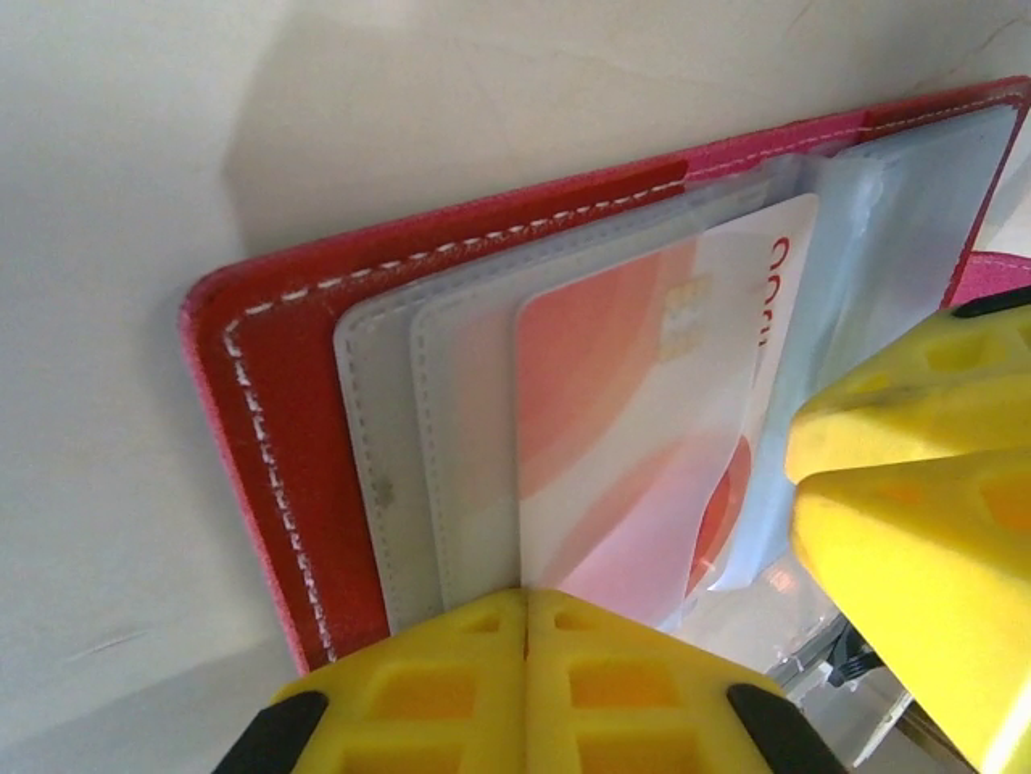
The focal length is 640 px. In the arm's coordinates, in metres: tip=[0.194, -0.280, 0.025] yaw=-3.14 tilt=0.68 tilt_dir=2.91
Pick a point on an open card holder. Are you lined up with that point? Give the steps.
Open card holder: at (266, 436)
Where the gripper would land if it went straight down: (493, 586)
Gap right in the image: about -0.026 m
Gap up in the image: about 0.046 m
Image right, in the arm's axes = (cos(yaw), sin(yaw)) = (cos(-3.14), sin(-3.14)) = (-1.000, -0.002)
Image up, in the arm's axes = (-sin(yaw), cos(yaw)) = (0.002, -1.000)
Move = gap right * image right + gap up * image up = -0.026 * (-1.000, -0.002) + 0.046 * (0.002, -1.000) = (0.026, -0.046) m
Goal = tip + move = (0.194, -0.280) + (0.026, -0.046) = (0.220, -0.326) m
Length of the move = sqrt(0.026^2 + (-0.046)^2) = 0.053 m
Lined up (within 0.02 m)? 0.053 >= 0.02, so no
